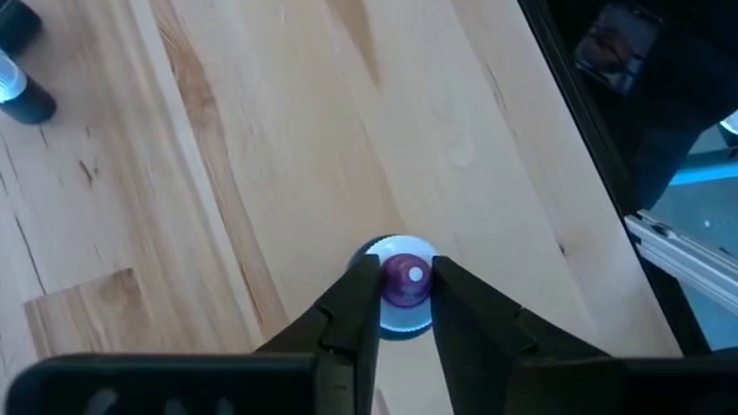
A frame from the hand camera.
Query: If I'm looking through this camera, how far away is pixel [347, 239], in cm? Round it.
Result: 21 centimeters
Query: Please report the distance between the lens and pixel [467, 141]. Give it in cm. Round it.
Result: 23 centimeters
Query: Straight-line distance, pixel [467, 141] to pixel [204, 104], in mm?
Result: 146 millimeters
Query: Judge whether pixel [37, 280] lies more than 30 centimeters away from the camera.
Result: no
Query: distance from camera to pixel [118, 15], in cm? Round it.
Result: 20 centimeters
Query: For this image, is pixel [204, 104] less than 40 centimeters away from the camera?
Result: yes
